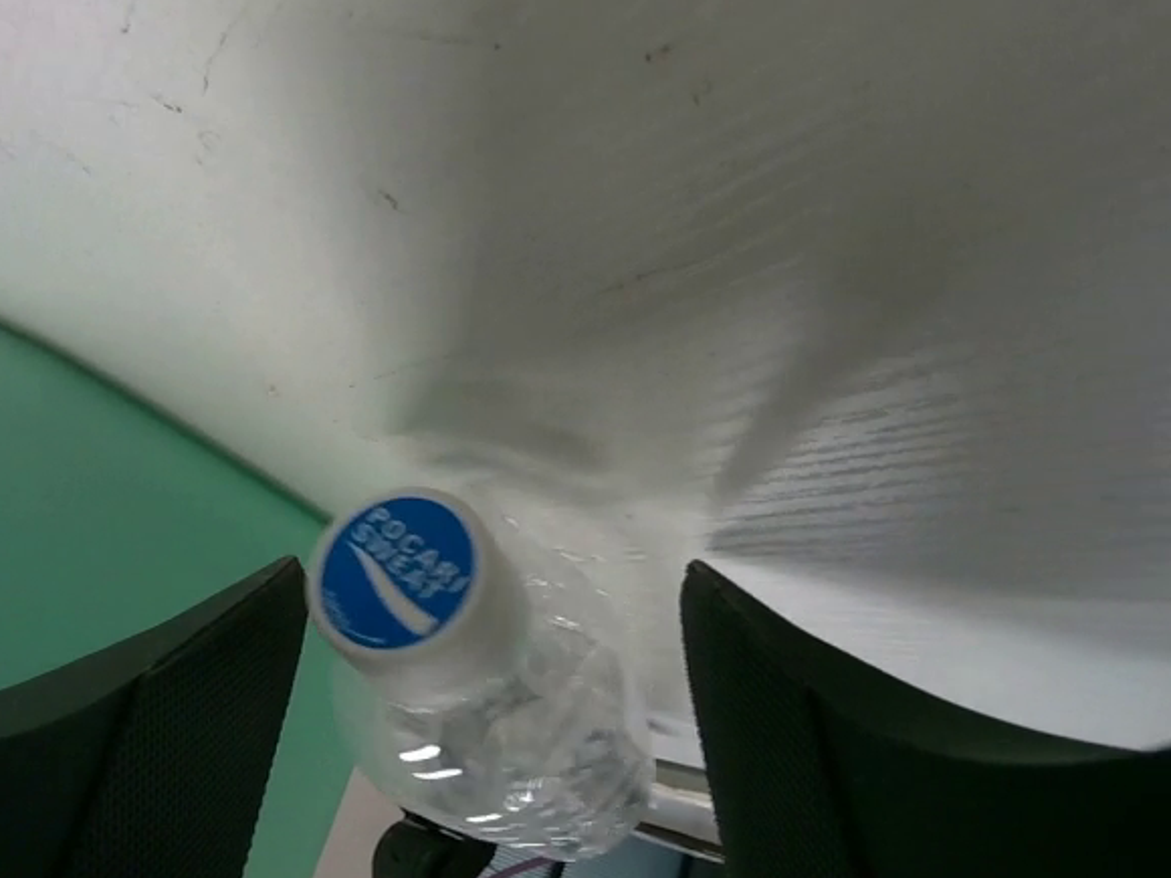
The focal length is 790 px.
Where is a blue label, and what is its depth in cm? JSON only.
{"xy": [398, 574], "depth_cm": 11.2}
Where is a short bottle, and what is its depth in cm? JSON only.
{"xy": [461, 624], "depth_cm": 10.9}
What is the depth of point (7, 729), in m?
0.068
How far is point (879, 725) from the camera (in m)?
0.072
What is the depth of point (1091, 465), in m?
0.091
